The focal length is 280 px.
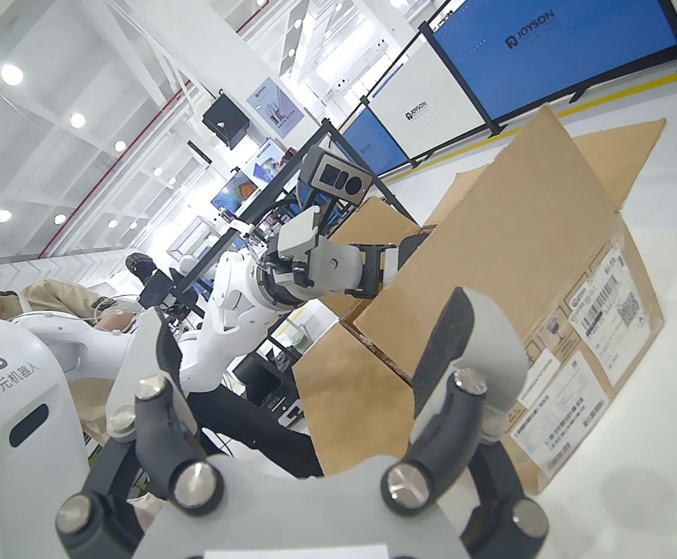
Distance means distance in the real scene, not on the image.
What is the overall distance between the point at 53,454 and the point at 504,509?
49.3 cm

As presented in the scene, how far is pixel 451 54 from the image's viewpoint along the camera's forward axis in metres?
2.365

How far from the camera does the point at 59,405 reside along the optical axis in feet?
1.111

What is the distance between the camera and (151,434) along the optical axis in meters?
0.066

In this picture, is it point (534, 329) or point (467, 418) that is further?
point (534, 329)

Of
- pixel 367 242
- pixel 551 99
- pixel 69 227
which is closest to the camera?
pixel 367 242

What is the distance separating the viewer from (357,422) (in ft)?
1.012

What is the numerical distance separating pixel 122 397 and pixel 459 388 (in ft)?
0.314

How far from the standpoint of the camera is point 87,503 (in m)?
0.057

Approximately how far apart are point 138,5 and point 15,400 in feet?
15.946

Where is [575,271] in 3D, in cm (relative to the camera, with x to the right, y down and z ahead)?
(20.6, -0.5, 25.6)

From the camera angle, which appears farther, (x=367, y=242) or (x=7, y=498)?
(x=367, y=242)

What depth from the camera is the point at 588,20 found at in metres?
1.606

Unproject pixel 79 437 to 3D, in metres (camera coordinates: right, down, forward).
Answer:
(-0.375, 0.231, 0.369)

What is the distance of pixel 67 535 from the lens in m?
0.054

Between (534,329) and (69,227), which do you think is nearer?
(534,329)

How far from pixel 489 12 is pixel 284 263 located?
274.6 cm

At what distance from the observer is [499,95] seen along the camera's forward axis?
2.436 meters

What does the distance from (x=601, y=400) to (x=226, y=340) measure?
43.3cm

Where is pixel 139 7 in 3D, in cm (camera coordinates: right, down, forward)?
(-240.2, -330.4, 300.4)

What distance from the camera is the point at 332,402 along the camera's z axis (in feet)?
1.189

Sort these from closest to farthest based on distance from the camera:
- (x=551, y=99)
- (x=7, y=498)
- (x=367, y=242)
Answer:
(x=7, y=498) → (x=367, y=242) → (x=551, y=99)

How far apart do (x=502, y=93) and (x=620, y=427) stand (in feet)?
9.583
